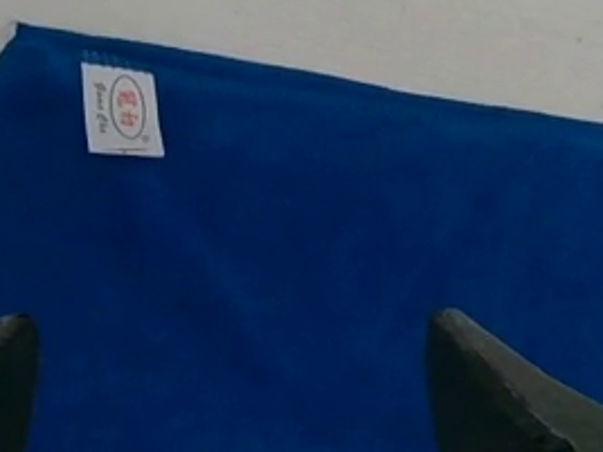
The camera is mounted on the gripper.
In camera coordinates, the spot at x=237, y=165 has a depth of 31.0 centimeters.
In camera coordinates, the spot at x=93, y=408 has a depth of 29.1 centimeters.
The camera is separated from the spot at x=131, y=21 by 31.1 centimeters.
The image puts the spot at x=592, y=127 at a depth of 34.1 centimeters.
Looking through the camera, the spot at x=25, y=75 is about 29.9 centimeters away.
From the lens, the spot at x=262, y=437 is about 30.2 centimeters away.
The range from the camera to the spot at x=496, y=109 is 33.4 centimeters.
